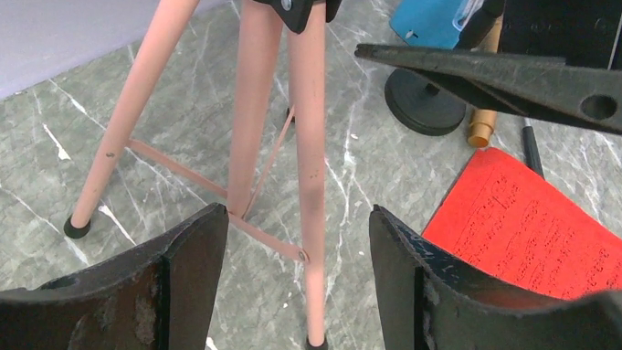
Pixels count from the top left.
1. Please say distance from gripper finger tip until the pink tube-legged tripod.
A. 0.166 meters
B. 0.084 meters
C. 0.022 meters
D. 0.043 meters
B.
2. In this image, how far are the gripper's fingertips from the red sheet-music page?
A. 0.386 meters
B. 0.085 meters
C. 0.823 meters
D. 0.181 meters
A.
